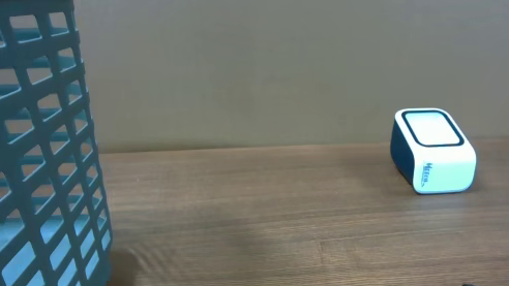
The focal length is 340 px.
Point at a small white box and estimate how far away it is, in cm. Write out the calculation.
Pixel: (432, 154)
Edge pixels: (391, 151), (474, 151)
Size in the image = 474 - 391 = 83 px
Real size ≈ 11.7 cm
Distance = focal length * real size / size in the image = 340 * 11.7 / 83 = 47.9 cm
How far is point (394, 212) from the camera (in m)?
0.43
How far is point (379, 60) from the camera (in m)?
0.57
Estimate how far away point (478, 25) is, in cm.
55.0
